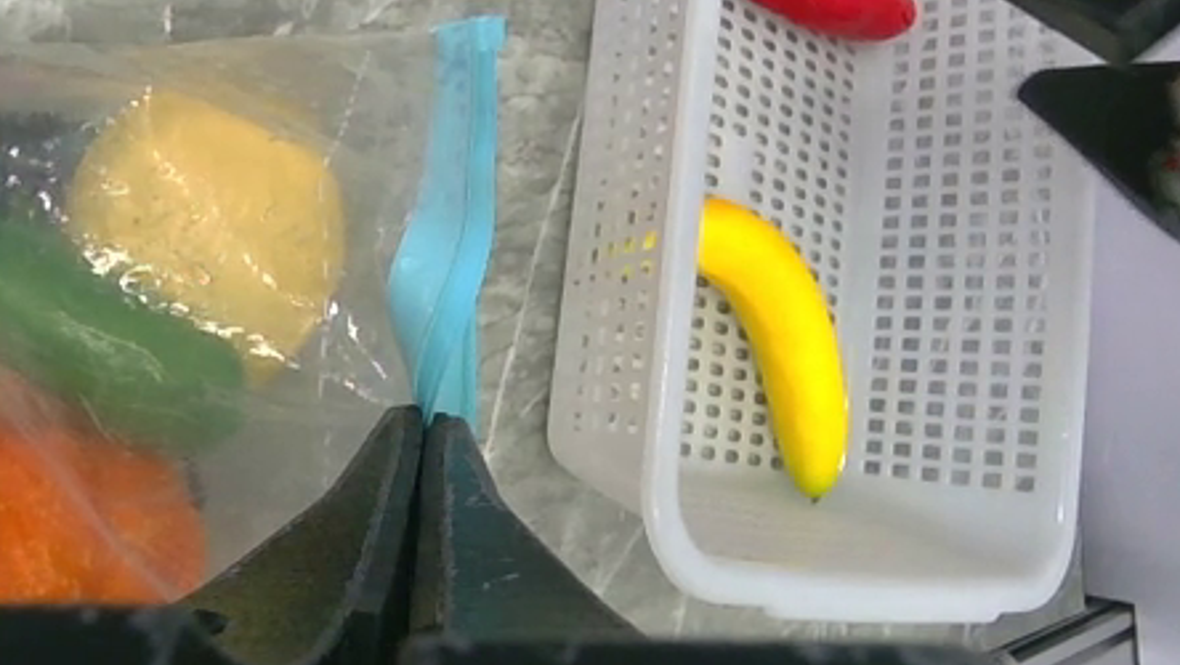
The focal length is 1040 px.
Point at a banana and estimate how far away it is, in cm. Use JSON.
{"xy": [750, 259], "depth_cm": 44.2}
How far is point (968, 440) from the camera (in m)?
0.485
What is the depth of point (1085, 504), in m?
0.729
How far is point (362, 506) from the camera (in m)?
0.105
